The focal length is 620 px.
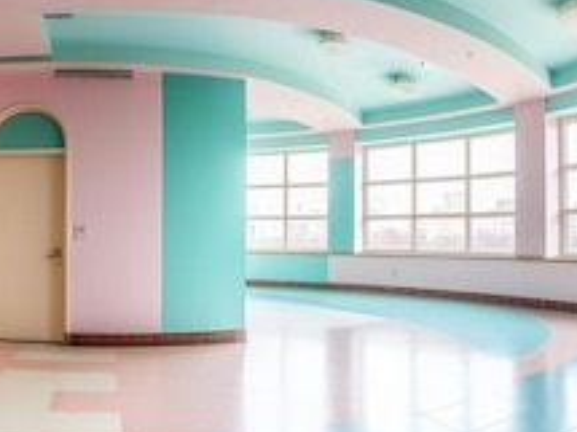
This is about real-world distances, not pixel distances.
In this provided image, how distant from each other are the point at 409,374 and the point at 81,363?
8.54 ft

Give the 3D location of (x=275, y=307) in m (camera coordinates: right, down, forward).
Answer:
(-0.30, 1.25, 8.82)

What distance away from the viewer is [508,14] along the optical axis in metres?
6.12

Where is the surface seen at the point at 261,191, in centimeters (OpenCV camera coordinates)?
(-65, -47, 1194)

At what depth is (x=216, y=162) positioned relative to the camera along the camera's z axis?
644 centimetres

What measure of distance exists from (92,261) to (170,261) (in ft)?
2.59

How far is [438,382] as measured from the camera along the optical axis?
4.79m

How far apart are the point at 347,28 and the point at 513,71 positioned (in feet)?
9.03

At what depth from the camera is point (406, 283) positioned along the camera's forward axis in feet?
34.8

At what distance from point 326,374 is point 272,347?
44.8 inches

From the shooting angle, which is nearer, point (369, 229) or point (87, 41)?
point (87, 41)

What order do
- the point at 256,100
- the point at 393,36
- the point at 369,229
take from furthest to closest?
the point at 369,229 > the point at 256,100 > the point at 393,36

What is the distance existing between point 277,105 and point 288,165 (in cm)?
330

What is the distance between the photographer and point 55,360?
5.09m

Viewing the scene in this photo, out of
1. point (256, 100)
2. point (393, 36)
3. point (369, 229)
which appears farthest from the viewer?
point (369, 229)

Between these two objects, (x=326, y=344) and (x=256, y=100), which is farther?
(x=256, y=100)

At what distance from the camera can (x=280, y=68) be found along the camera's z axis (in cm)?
724

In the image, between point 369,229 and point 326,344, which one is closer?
point 326,344

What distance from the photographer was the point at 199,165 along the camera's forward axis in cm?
636

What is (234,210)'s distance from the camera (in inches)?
256

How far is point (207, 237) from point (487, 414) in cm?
320

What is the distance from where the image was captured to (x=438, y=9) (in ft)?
17.6

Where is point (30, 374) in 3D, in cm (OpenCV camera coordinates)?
(-202, 123, 452)
